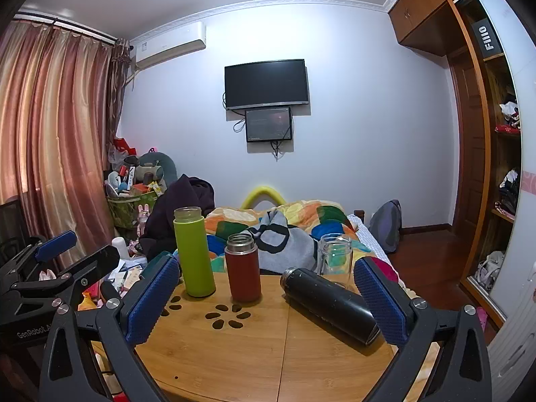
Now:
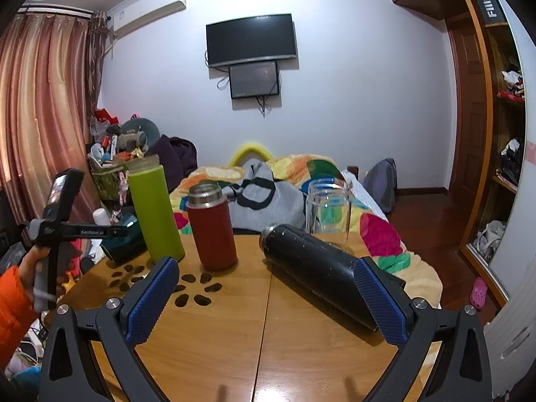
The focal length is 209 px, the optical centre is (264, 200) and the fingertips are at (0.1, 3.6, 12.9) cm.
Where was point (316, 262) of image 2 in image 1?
[324, 296]
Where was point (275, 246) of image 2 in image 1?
[293, 285]
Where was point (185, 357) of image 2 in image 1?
[225, 365]
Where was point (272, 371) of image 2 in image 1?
[292, 372]
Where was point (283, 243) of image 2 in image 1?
[300, 282]
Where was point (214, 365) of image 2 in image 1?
[247, 369]
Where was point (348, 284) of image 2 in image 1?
[348, 311]
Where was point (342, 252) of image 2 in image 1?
[345, 289]
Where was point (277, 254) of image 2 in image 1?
[295, 291]
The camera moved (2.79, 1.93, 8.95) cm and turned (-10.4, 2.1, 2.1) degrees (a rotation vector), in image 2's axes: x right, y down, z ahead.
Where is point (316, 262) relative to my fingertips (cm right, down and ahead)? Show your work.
Match in image 1: (324, 296)
Lens distortion: too large to triangulate
Depth by eye ≈ 22.6 cm
Right of the camera ≈ 5.9 cm
Down from the camera ≈ 7.1 cm
Offset = (right, down, depth) - fingertips = (5.9, 7.1, 22.6) - (0.1, 3.6, 12.9) = (5.8, 3.5, 9.7) cm
Between the fingers? no
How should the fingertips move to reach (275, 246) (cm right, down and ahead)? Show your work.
Match in image 1: (293, 285)
Lens distortion: too large to triangulate
Depth by eye ≈ 27.7 cm
Right of the camera = (x - centre x) * depth / focal length = (275 - 264) * 27.7 / 209 = 1.5 cm
Down from the camera = (y - centre y) * depth / focal length = (246 - 200) * 27.7 / 209 = 6.1 cm
Offset = (right, down, depth) - fingertips = (1.5, 6.1, 27.7) - (0.1, 3.6, 12.9) = (1.4, 2.5, 14.8) cm
Between the fingers? no
